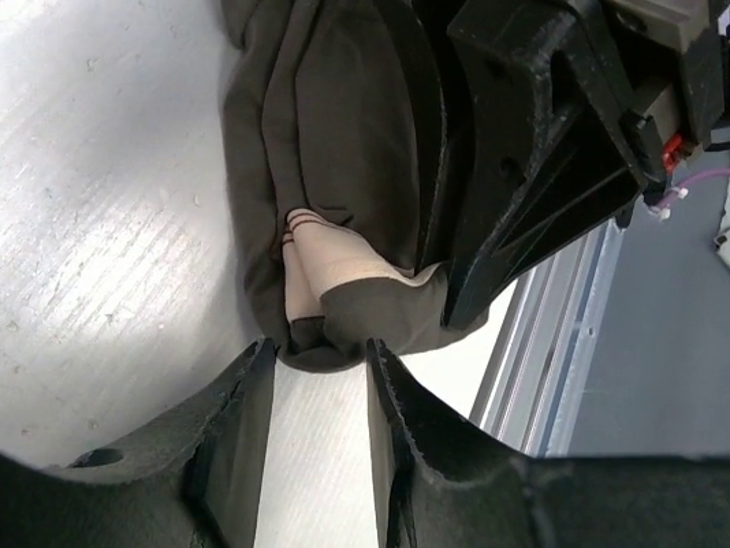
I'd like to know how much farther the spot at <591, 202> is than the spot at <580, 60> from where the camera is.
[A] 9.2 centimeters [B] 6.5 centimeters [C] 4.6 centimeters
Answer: B
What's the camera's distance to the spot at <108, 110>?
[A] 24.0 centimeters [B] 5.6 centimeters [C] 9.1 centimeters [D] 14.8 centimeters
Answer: D
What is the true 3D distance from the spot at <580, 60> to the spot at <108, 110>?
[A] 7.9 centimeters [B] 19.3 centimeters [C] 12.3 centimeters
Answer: C
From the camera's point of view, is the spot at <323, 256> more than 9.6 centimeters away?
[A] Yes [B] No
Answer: A
